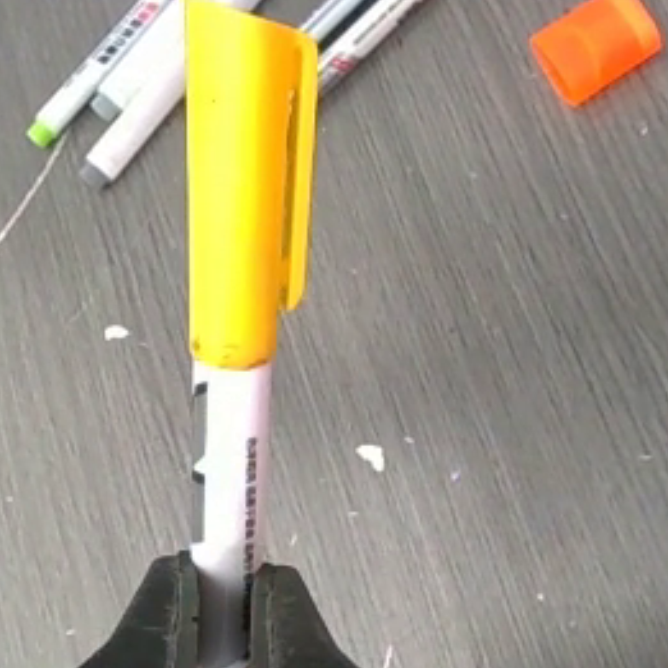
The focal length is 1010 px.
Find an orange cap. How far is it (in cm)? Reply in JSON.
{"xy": [605, 37], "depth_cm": 30.6}
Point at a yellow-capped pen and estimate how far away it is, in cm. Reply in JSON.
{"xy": [252, 70], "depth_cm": 10.7}
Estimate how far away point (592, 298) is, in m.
0.308
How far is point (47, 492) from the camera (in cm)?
36.5
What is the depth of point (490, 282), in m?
0.320
